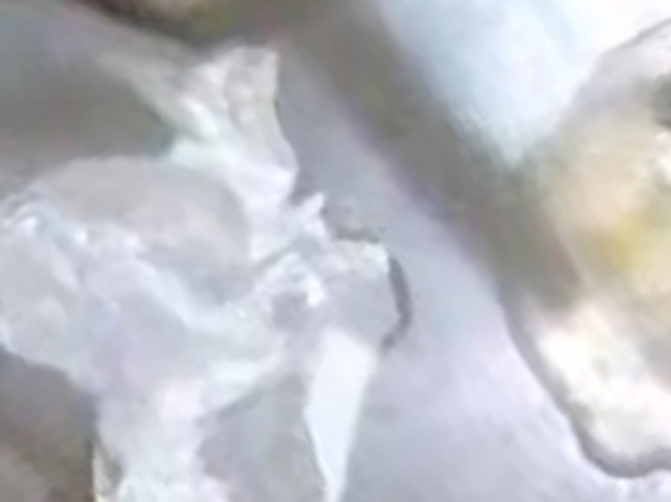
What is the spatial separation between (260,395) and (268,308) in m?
0.03

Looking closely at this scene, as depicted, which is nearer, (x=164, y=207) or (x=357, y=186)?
(x=164, y=207)

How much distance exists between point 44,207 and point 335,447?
147 mm

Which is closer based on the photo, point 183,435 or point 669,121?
point 183,435

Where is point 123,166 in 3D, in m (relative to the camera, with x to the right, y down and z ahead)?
(-0.083, -0.033, 0.704)

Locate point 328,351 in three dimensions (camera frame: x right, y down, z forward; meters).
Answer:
(-0.003, 0.040, 0.714)

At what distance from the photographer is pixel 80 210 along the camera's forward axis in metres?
0.70

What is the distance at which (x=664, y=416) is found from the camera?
78.9 centimetres

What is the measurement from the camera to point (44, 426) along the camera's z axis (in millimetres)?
759

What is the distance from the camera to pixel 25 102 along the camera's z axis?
2.388 feet

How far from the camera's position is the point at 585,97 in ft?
2.56

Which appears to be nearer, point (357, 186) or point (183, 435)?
point (183, 435)

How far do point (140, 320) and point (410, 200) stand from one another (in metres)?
0.14

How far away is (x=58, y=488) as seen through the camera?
0.76 m

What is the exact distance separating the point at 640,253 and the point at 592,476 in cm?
9.7

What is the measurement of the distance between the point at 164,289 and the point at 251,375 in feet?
0.16

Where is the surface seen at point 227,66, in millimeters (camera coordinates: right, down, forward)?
(-45, -77, 745)

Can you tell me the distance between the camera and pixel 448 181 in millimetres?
802

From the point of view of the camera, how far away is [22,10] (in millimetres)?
735

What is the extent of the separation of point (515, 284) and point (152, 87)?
184mm

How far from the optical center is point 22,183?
720 mm
